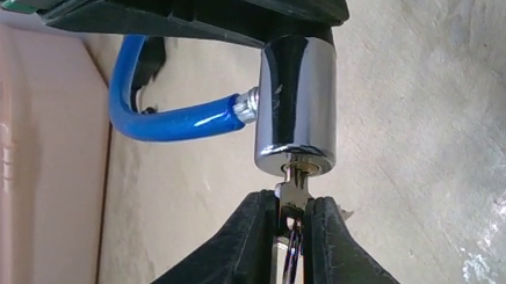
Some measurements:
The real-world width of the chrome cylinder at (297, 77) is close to 24 millimeters.
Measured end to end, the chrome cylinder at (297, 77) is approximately 40 millimeters.
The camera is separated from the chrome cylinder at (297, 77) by 151 millimeters.
